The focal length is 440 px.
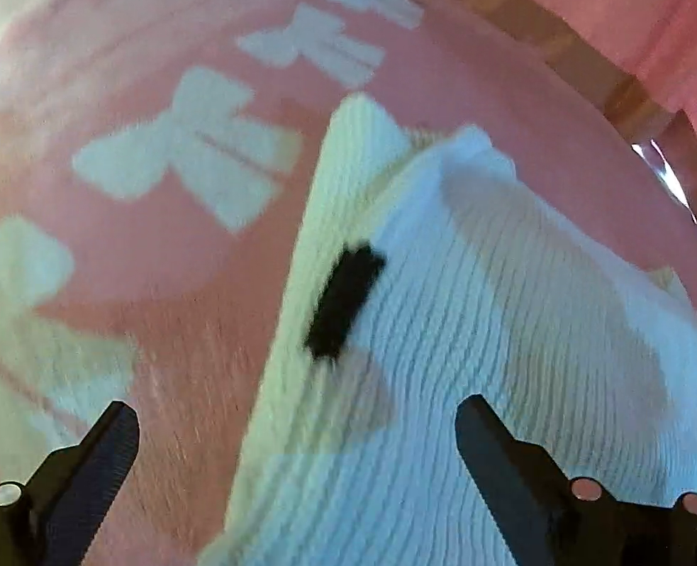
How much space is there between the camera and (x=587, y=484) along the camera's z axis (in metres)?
0.072

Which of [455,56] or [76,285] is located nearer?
[76,285]

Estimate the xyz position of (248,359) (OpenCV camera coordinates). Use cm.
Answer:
(-3.6, 2.8, 15.5)

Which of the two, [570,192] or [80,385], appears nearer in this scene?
[80,385]

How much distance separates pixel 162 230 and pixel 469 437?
13.5cm

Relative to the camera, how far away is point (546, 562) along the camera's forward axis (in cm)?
6.1

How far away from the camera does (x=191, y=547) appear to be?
0.117 metres

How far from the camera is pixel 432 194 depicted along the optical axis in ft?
0.659

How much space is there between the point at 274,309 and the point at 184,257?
4.1 centimetres

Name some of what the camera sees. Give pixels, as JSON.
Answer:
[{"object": "white ribbed garment", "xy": [474, 386]}, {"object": "small black tag", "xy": [344, 301]}]

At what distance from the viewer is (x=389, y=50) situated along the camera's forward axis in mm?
303

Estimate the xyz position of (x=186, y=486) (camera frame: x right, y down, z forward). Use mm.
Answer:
(-52, 68, 126)

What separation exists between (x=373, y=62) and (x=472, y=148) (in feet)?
0.355

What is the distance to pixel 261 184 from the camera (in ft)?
0.633

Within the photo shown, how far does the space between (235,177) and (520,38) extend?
0.385 metres

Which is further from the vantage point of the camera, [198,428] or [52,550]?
[198,428]

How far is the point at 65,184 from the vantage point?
0.498ft

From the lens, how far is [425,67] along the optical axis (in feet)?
1.019
